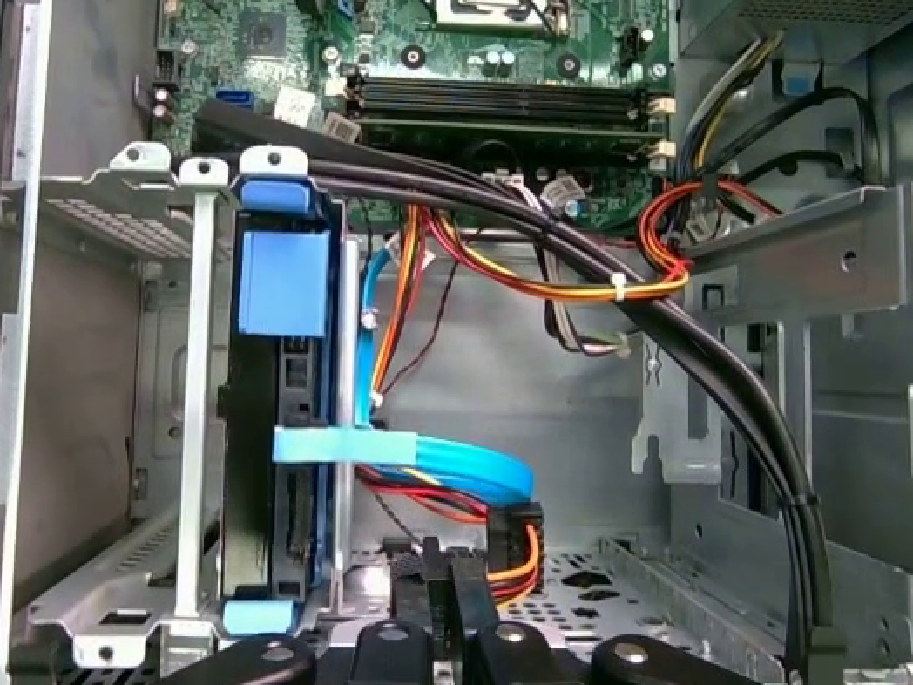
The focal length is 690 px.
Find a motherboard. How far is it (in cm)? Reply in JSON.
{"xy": [480, 28], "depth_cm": 32.7}
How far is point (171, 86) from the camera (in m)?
0.31
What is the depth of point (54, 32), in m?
0.22
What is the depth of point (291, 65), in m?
0.32
